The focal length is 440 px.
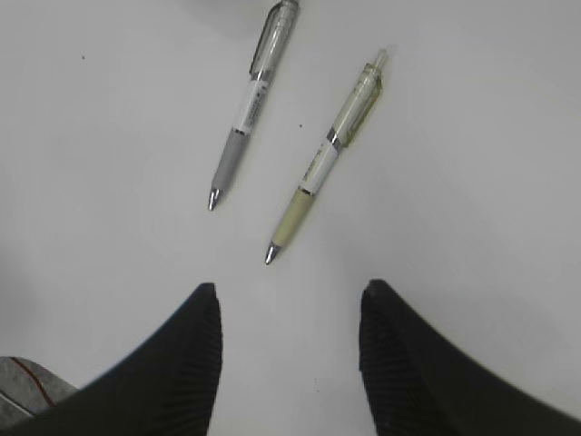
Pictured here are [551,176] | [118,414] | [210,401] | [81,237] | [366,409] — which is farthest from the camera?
[81,237]

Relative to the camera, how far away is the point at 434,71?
10.41 inches

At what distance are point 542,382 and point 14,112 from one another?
393 millimetres

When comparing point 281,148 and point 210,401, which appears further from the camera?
point 281,148

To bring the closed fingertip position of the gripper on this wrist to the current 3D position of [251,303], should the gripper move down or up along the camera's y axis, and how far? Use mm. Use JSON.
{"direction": "down", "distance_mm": 44}

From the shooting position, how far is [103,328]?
32.6 cm

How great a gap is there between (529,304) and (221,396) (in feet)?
0.685

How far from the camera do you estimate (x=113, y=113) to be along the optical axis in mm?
307

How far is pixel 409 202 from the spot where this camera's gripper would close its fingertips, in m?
0.171

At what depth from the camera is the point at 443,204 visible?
10.64 inches

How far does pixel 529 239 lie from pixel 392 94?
4.62 inches

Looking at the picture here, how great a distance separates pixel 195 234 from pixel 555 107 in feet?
0.764

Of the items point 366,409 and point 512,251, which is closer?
point 512,251

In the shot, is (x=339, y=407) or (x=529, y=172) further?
(x=339, y=407)

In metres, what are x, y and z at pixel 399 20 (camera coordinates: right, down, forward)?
(0.064, -0.107, 0.265)

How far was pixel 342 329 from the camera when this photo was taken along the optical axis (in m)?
0.290

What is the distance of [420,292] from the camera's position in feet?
0.911

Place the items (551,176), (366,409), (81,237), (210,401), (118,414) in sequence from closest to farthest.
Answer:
(118,414), (210,401), (551,176), (366,409), (81,237)

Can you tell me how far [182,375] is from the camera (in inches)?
3.21

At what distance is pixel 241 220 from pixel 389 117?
115 mm

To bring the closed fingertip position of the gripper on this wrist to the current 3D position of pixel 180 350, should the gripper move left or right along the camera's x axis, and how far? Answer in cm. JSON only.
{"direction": "left", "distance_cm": 2.0}

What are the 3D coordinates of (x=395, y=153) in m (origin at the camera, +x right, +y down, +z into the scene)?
(0.063, -0.029, 0.273)

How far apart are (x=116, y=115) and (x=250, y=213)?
11.4 centimetres

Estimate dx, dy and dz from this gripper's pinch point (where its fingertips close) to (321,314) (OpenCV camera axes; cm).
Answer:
(2.0, 4.9, 17.1)

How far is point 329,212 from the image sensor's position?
0.284 meters

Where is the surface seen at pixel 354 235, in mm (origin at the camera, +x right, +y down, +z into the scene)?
(39, 22, 282)

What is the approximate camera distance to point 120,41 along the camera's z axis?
0.987ft
